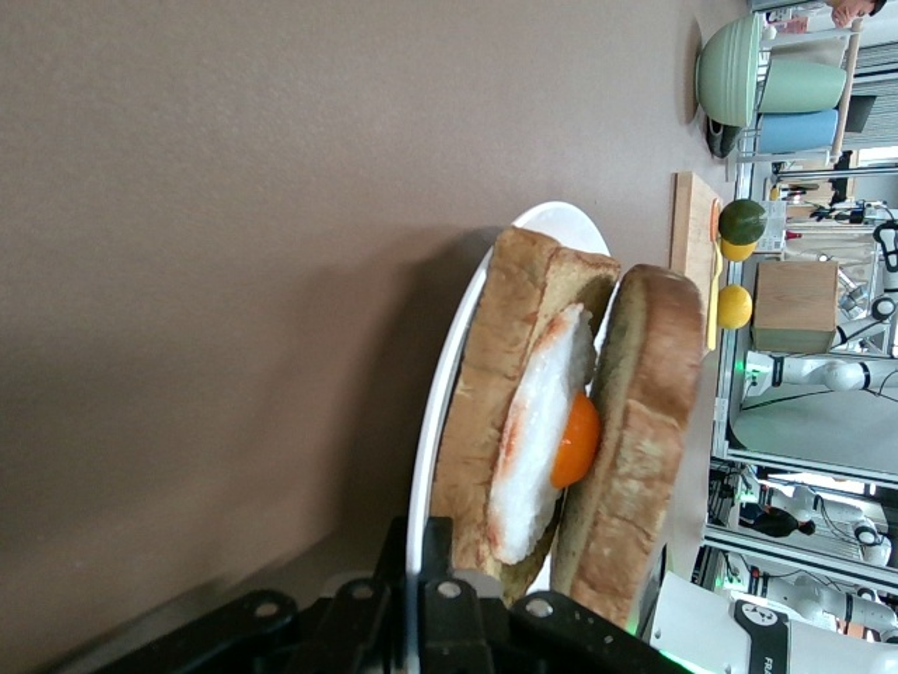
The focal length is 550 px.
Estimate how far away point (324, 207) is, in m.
0.142
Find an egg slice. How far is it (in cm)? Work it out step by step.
Position in the image: (559, 368)
Edge pixels: (510, 563), (588, 312)
Span in the image = sqrt((588 - 510)^2 + (563 - 312)^2) = 263 px
Real span ≈ 8.6 cm
Distance = focal length * real span / span in the image = 550 * 8.6 / 263 = 18.0 cm
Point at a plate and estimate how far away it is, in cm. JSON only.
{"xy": [563, 221], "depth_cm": 20.2}
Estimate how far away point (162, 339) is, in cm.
10.7
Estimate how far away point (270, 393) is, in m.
0.132
